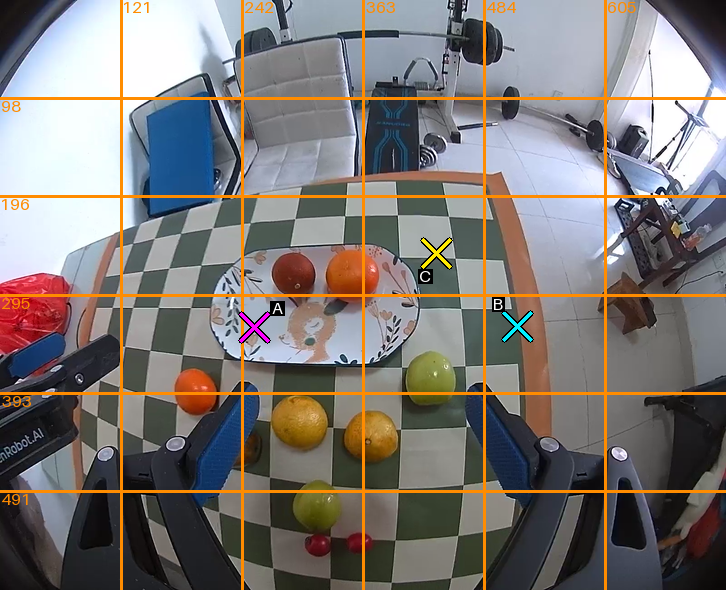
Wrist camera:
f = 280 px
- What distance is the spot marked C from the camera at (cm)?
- approx. 37.5 cm
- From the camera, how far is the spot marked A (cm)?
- approx. 35.0 cm
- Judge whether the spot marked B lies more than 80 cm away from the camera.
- no
